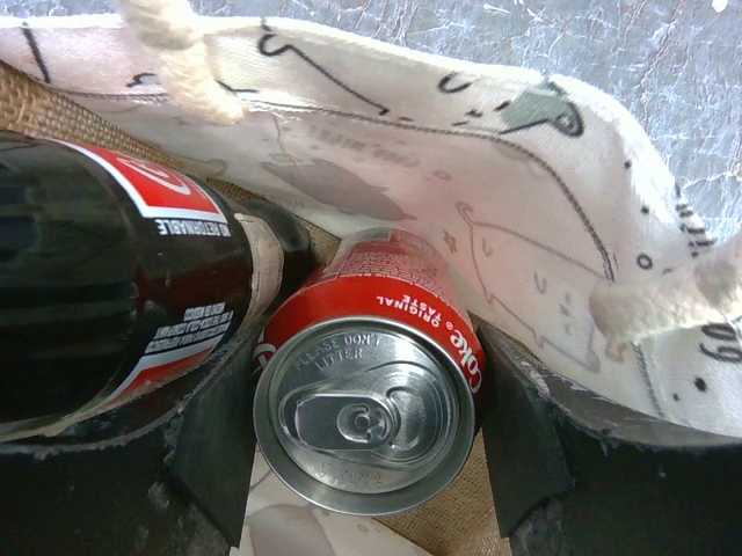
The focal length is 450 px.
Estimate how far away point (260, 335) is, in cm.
13.0
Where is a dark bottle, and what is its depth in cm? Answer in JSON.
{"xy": [135, 269], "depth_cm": 8.4}
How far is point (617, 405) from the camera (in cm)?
8.2
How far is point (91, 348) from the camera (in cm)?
7.9
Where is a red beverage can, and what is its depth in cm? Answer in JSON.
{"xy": [369, 358], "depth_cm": 10.6}
